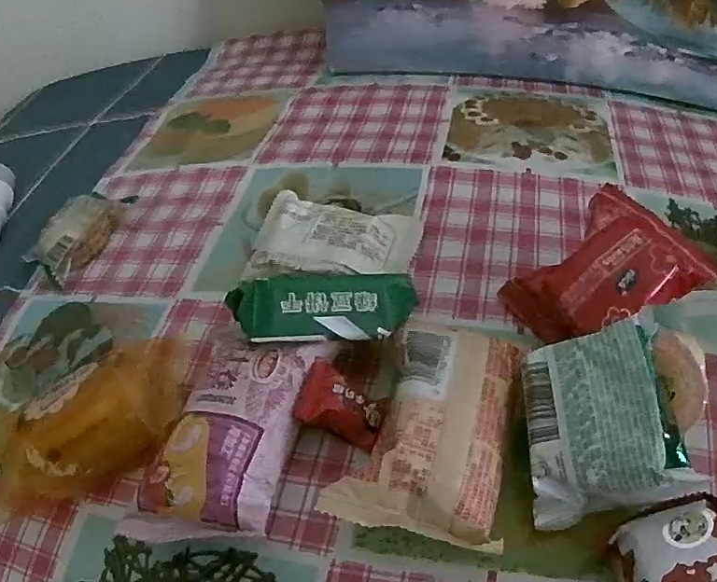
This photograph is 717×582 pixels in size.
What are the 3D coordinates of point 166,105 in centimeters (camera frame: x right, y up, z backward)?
(-17.7, 18.3, -50.5)

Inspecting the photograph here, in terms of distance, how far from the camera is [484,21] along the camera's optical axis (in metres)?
0.426

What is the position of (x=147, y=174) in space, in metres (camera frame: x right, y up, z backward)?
(-0.160, 0.096, -0.418)

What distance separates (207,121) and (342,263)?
0.814 ft

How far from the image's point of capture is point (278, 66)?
20.69 inches

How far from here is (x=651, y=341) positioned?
0.662 ft

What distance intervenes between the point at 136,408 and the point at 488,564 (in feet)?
0.509

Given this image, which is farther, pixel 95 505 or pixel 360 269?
pixel 360 269

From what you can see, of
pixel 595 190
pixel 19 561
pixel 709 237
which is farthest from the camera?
pixel 595 190

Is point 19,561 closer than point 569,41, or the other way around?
point 19,561

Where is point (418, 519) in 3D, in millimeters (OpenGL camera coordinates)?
(21, -78, -184)

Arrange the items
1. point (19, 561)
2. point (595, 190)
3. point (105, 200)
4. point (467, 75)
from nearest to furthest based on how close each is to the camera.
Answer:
point (19, 561) → point (595, 190) → point (105, 200) → point (467, 75)

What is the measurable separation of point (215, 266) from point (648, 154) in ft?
0.969

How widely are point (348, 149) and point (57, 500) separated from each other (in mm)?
285

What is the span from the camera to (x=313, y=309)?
0.231 metres

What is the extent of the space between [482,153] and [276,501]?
25.8 cm

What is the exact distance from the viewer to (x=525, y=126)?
39.0cm

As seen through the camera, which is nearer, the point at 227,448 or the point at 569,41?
the point at 227,448

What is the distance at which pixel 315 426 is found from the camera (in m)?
0.242

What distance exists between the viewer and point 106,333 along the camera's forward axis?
304 mm

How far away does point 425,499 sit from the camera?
182 millimetres

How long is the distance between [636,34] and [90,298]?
17.46 inches

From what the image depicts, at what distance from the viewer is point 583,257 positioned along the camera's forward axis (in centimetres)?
23.4
